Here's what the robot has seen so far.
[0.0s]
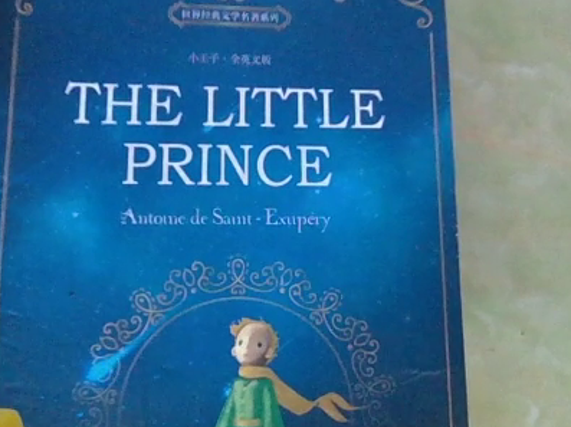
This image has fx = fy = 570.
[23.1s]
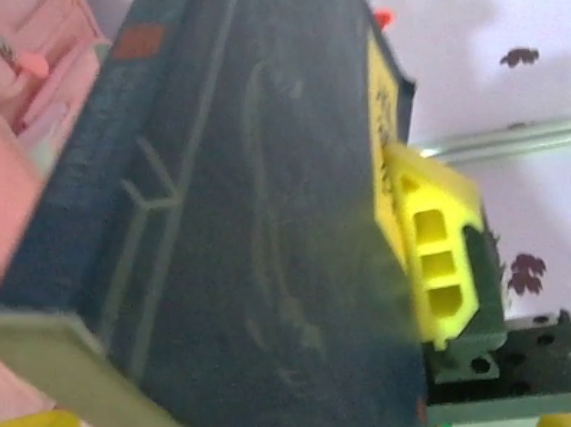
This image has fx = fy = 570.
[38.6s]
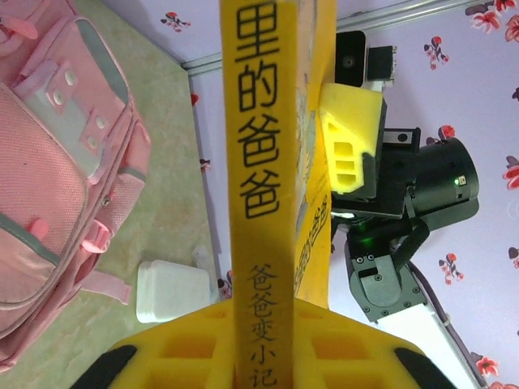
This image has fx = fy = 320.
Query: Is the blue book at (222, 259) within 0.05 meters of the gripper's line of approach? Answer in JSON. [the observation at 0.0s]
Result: {"answer": true}
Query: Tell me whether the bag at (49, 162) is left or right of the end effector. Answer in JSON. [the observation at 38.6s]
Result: {"answer": "left"}
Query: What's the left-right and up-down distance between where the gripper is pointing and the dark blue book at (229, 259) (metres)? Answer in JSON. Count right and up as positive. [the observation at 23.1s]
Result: {"right_m": -0.010, "up_m": 0.035}
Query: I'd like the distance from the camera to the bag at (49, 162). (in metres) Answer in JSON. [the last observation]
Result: {"answer_m": 0.272}
